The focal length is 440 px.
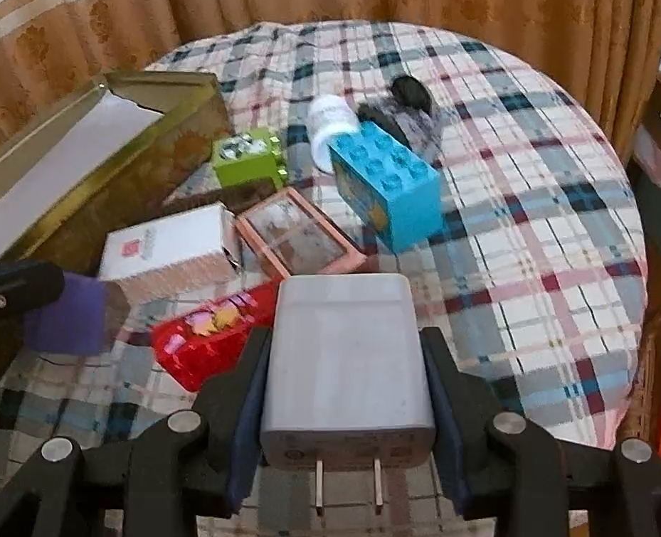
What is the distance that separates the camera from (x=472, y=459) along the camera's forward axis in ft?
0.241

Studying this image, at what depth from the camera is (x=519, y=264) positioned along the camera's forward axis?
0.634ft

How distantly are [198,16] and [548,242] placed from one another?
66.2 cm

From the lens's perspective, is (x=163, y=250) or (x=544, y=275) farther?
(x=163, y=250)

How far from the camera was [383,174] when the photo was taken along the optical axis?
0.210m

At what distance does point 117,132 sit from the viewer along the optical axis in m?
0.363

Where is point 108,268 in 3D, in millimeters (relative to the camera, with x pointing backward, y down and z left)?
(-221, 2, 123)

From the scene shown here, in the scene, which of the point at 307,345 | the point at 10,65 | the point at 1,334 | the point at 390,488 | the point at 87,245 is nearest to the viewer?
the point at 307,345

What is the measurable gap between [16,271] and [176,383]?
0.296 feet

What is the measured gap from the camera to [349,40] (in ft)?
1.332

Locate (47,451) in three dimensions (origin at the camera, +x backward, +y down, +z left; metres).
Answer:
(-0.067, 0.037, 0.055)

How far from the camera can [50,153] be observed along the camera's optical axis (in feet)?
1.193

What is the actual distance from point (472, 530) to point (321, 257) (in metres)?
0.139

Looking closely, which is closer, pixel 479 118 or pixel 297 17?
pixel 479 118

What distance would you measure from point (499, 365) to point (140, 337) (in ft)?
0.578

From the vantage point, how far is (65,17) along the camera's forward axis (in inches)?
25.24

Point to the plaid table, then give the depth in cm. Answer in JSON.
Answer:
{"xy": [538, 234], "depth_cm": 20.3}

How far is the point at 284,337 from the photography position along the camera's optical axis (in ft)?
0.358
